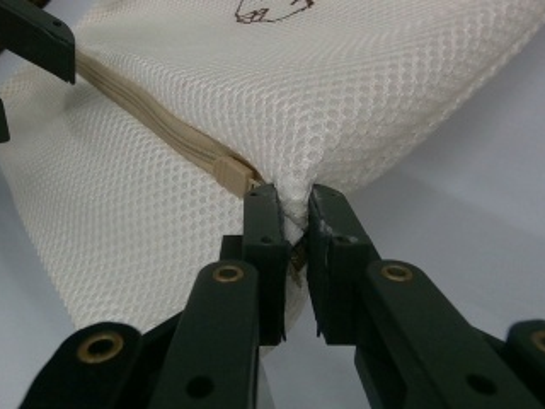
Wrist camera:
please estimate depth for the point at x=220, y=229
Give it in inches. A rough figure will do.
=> 5 in
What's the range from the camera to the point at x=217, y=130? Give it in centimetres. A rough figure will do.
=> 13 cm
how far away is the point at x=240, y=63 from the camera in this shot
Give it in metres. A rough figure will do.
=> 0.16 m
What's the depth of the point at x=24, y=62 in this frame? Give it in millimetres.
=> 299 mm
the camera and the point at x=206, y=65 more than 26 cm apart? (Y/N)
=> N
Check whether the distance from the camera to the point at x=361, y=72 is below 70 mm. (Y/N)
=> N
